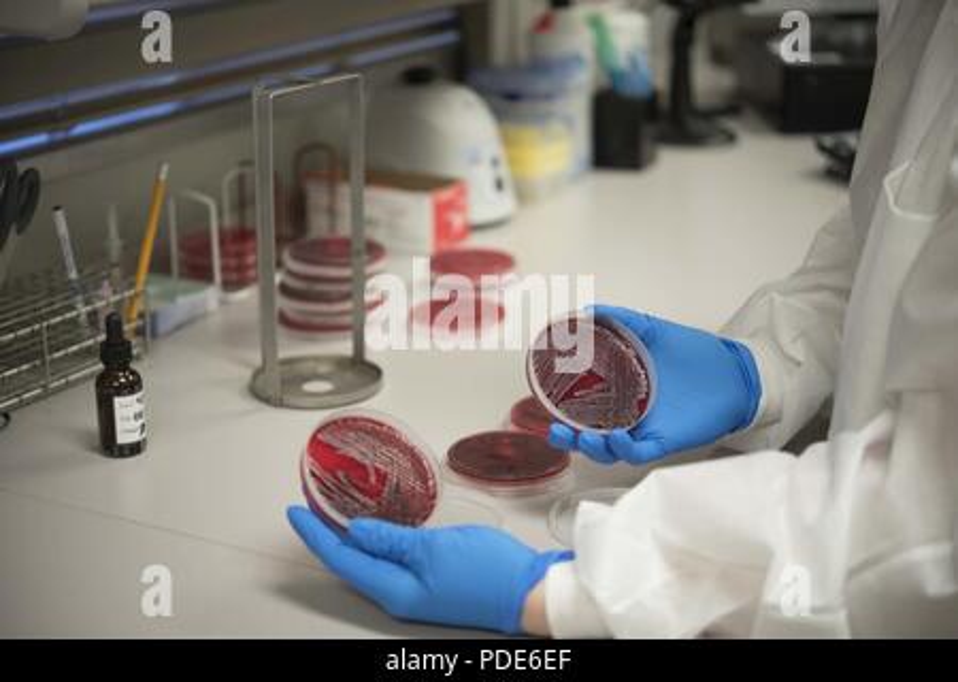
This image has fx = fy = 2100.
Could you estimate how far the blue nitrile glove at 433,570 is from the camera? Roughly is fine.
1.4 m.
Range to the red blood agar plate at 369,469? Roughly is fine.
1.5 m.
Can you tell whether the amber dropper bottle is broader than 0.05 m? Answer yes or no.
No.
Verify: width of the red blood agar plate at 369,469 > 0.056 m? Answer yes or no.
Yes.
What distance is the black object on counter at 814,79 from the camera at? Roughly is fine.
2.6 m.
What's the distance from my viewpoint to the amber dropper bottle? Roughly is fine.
1.6 m.
